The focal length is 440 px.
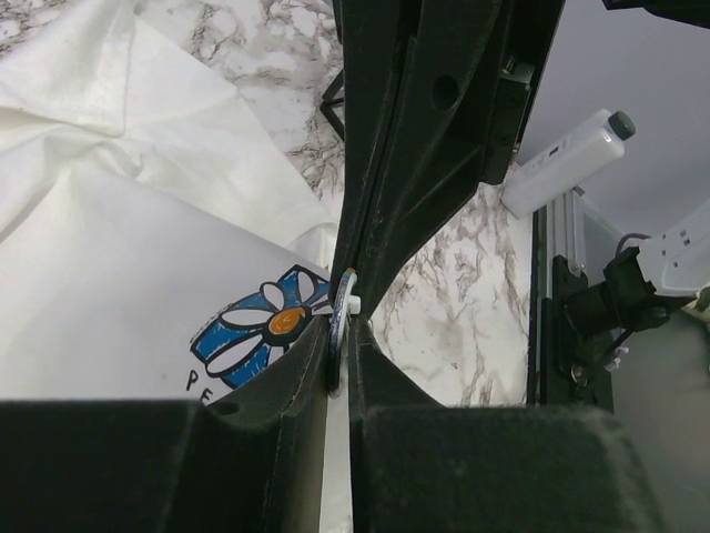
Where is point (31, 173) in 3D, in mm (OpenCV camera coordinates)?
(-223, -67, 294)

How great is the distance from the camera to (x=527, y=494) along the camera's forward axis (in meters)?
0.03

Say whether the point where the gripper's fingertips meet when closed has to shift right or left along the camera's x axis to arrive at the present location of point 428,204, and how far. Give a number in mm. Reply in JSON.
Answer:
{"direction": "right", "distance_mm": 34}

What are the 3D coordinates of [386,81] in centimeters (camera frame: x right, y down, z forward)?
(0.9, -5.7, 13.0)

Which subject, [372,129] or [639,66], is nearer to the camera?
[372,129]

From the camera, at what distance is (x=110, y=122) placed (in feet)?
1.13

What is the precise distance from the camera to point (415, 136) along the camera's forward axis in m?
0.13

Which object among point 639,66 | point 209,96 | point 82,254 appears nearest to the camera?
point 82,254

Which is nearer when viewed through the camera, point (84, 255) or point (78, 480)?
point (78, 480)

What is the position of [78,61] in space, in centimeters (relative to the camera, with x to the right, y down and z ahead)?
(-22.1, -16.6, 33.9)

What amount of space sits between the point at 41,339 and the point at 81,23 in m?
0.25

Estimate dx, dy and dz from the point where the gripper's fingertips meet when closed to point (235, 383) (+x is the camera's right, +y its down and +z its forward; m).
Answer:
(-0.046, 0.029, 0.035)

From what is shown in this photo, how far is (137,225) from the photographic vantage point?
0.31m

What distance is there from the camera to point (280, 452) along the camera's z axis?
66 mm

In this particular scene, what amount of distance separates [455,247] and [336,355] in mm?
424

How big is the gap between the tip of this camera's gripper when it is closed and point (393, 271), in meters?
0.03

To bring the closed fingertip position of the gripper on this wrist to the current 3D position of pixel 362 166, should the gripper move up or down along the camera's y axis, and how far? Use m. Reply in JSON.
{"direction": "up", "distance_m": 0.053}

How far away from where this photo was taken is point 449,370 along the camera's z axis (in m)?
0.45

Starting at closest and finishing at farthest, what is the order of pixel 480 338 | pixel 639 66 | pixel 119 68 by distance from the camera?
pixel 119 68 < pixel 480 338 < pixel 639 66

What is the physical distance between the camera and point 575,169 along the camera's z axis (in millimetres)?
562

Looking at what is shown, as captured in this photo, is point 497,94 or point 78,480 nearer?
point 78,480

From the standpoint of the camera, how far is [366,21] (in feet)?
0.41

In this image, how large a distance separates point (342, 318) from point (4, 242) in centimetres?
26.5

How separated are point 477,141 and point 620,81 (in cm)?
63.5

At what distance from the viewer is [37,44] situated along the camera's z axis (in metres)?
0.32

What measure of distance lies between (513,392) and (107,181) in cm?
44.7

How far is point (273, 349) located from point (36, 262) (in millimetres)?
210
